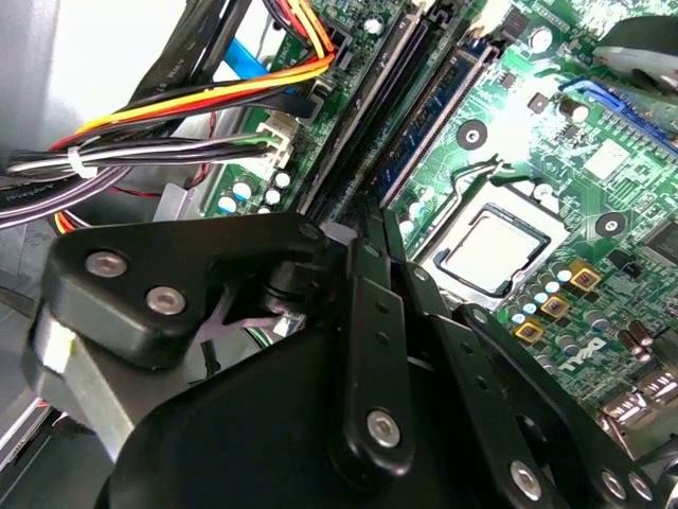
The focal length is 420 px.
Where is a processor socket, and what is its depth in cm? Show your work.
Pixel: (495, 239)
Endpoints: (447, 290), (531, 198)
Span in the image = sqrt((531 - 447)^2 + (290 - 198)^2) = 125 px
Physical span ≈ 5.5 cm
Distance from the camera = focal length * physical span / span in the image = 420 * 5.5 / 125 = 18.5 cm
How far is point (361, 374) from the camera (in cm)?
7.2
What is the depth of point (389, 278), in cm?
11.8
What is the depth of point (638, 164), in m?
0.167
